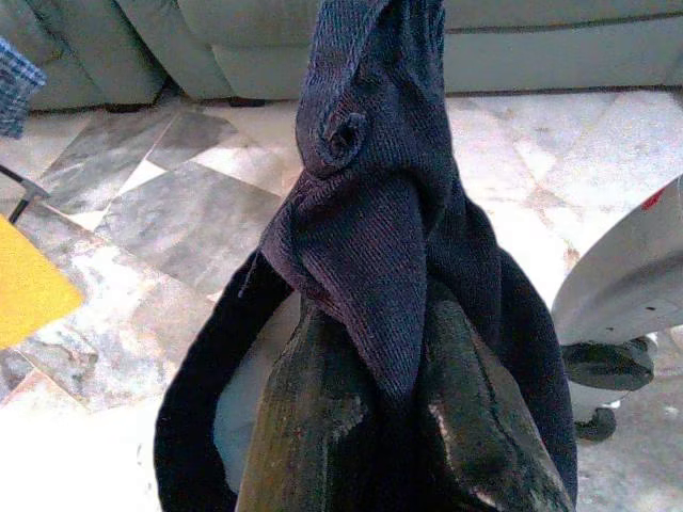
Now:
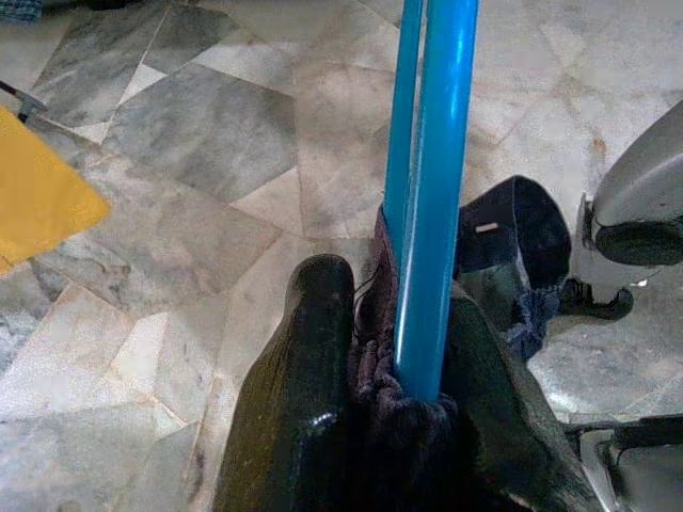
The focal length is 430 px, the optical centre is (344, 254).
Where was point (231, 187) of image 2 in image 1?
[210, 279]
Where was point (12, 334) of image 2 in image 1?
out of view
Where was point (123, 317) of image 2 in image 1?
[80, 409]
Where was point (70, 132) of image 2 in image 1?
[66, 219]
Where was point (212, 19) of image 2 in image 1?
[215, 125]
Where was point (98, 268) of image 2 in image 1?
[65, 355]
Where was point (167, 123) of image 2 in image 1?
[158, 214]
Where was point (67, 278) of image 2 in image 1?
[32, 365]
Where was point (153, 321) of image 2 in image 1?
[110, 415]
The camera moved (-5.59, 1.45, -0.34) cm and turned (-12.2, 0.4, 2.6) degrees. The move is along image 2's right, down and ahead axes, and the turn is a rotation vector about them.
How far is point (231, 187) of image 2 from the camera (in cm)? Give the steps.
Same point in image 1: (210, 279)
Lens distortion: small
Corrected for the turn = (210, 279) rotated by (12.2, -0.4, -2.6) degrees = (205, 193)
Disparity in x = 205 - 231 = -26 px
Pixels from centre = 205 - 344 = -139 px
Depth = (focal length × move right - pixels from centre × move ahead) / disparity = (430 × (-5.59) - (-139) × (-0.34)) / (-26) = (-2403.7 - 47.26) / (-26) = -2450.96 / (-26) = 94.3 cm
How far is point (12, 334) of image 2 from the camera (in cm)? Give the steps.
Same point in image 1: out of view, so can't triangulate
Estimated depth ≈ 90.3 cm
